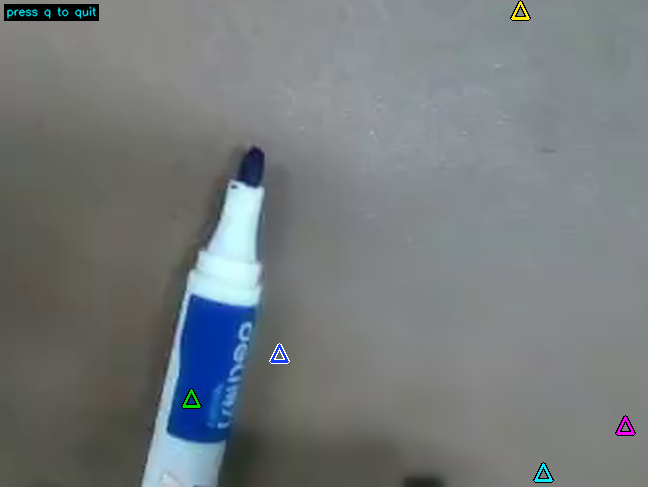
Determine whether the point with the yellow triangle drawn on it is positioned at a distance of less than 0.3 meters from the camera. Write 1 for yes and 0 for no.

1

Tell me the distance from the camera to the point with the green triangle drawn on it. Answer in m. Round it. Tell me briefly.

Its depth is about 0.15 meters.

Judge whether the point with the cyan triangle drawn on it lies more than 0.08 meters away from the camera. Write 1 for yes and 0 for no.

1

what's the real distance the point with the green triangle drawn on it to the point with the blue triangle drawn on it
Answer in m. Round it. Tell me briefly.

Somewhere around 0.02 meters.

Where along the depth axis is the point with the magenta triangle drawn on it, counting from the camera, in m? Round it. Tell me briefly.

I'd say 0.17 meters.

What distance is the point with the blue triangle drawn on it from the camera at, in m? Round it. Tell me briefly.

That's 0.16 meters.

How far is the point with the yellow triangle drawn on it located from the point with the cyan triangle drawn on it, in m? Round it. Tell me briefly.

~0.10 meters

